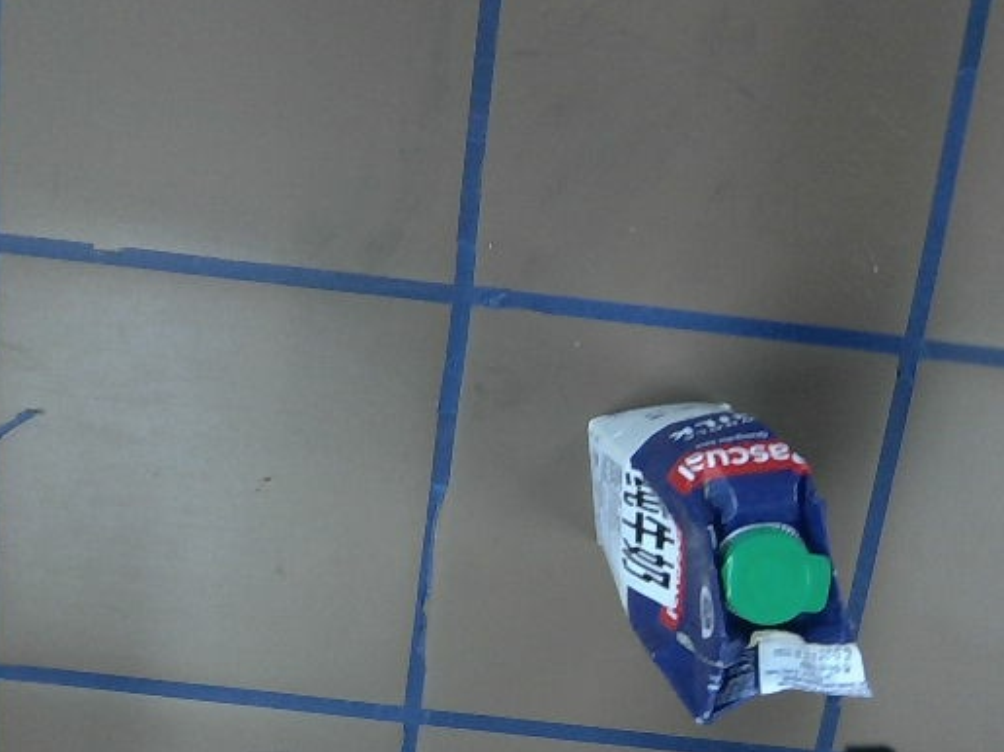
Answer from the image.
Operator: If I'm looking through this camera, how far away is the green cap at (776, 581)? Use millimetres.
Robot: Close to 298 mm.
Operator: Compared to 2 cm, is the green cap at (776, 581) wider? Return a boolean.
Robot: true
